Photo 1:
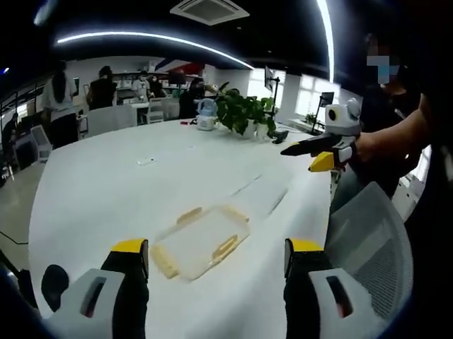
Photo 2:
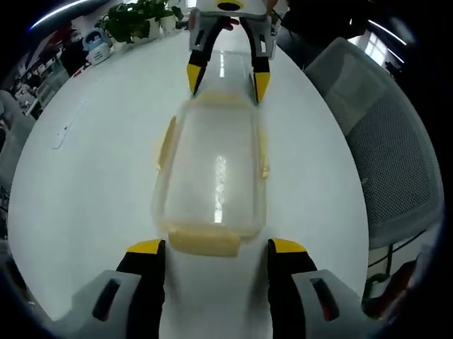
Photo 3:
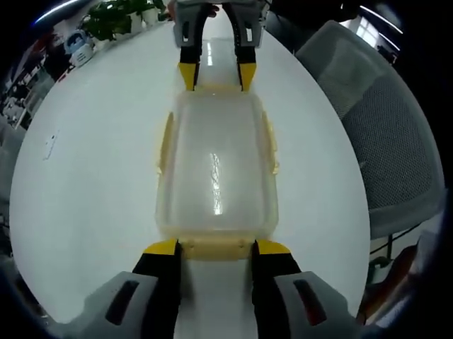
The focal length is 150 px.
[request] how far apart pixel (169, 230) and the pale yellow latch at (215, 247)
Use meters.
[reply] 0.043
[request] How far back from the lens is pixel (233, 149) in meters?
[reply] 0.149
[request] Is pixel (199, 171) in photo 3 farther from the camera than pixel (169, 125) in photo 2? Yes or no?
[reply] No.
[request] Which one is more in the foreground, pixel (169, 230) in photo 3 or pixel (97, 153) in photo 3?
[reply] pixel (169, 230) in photo 3
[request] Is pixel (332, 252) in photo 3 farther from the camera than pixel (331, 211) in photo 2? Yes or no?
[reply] No.
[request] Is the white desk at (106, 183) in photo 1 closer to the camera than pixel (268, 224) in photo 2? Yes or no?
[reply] No.
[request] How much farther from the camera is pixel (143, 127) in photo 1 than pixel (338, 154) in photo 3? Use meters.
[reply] 0.756
